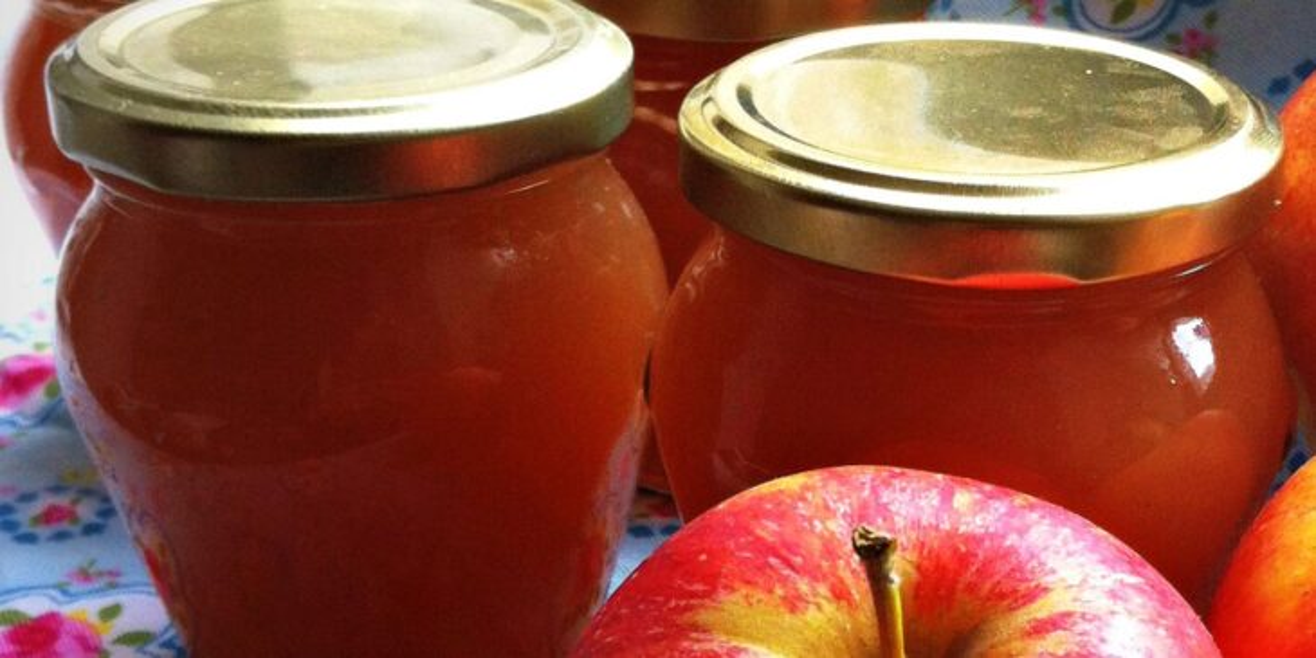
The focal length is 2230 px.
Before I do anything, I need to know how wide the jar of apple jelly seen at (981,278) is.
A) 0.050 m B) 0.136 m C) 0.097 m D) 0.069 m
D
Find the depth of the gold metal lid seen at (977,154).
A) 0.508 m B) 1.991 m C) 0.257 m D) 1.006 m
C
wondering how long the gold metal lid seen at (977,154) is
A) 0.068 m B) 0.031 m
A
